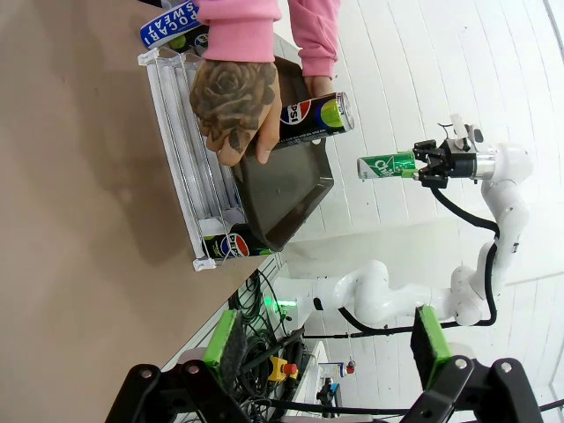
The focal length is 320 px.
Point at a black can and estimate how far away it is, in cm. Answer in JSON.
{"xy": [243, 244], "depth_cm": 49.9}
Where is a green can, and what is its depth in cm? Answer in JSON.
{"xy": [394, 165], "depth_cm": 66.9}
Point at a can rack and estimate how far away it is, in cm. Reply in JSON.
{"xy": [204, 182], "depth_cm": 57.5}
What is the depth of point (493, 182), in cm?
63.3
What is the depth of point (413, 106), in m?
1.753
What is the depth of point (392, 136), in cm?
185.2
